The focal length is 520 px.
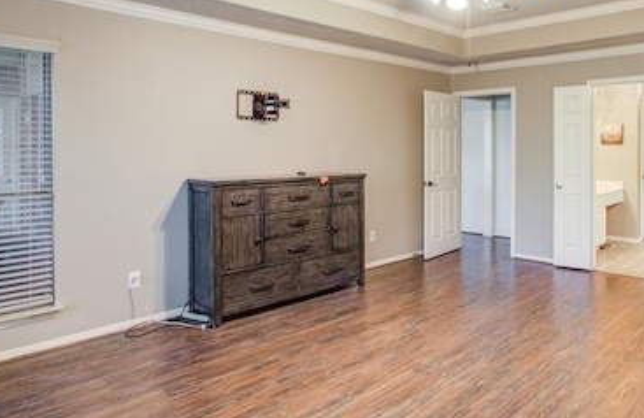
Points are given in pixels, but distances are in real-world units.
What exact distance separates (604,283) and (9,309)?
16.1 feet

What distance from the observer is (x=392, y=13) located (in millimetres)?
4837

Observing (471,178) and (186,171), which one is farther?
(471,178)

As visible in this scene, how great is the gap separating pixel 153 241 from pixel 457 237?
383 centimetres

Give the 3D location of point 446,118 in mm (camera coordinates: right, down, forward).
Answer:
(1582, -1141, 6248)

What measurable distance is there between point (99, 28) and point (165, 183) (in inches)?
48.4

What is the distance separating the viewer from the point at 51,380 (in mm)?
3423

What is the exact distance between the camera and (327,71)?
5218 millimetres

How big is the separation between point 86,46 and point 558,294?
436 cm

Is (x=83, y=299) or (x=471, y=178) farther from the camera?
(x=471, y=178)

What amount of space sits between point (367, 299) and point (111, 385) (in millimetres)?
2142

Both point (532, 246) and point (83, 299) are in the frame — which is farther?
point (532, 246)

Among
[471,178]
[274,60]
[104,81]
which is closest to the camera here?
[104,81]

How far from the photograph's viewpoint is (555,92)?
5.36 m

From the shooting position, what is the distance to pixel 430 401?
2.86 m

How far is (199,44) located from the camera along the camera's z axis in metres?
4.33

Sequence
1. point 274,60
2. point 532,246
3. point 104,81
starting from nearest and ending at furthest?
point 104,81
point 274,60
point 532,246

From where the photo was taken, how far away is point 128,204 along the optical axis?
4.13 m

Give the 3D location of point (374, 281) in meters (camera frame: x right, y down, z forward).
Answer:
(0.56, 0.72, 5.29)

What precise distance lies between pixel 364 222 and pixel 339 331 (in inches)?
55.3

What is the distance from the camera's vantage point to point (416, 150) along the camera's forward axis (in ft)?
20.2

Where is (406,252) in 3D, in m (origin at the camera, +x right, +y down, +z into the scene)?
(1.04, 0.50, 6.20)

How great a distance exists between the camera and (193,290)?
14.7ft
